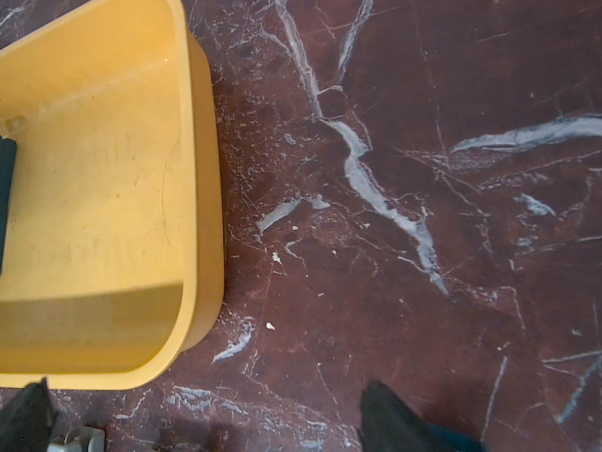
**Question:** From where the camera stands, is pixel (398,197) or pixel (41,431) closer?
**Answer:** pixel (41,431)

**Question:** Could you estimate how far pixel (240,217) is from the camera (centimeters)? A rough figure will do. Spell it out.
**Answer:** twenty-seven centimetres

**Question:** How much distance lies between pixel (41,431) and pixel (586,150), point to point (centimeters)? A rough figure will do. Spell it out.
**Answer:** twenty-six centimetres

**Question:** Pixel (40,409) is how far from the camera (centimeters)? A rough figure will do. Spell it out.
**Answer:** eight centimetres

**Question:** How far away does pixel (411,285) sit from the point where this was shot (centimeters)? A rough figure will do. Spell it out.
**Answer:** twenty-four centimetres

**Question:** How far is pixel (40,409) to pixel (411,285) (centimeters)? A rough figure will do. Spell it out.
**Answer:** twenty centimetres

**Question:** how far pixel (357,276) from pixel (240,217)
(in centimeters) A rough figure will do. Spell it out.
**Answer:** eight centimetres

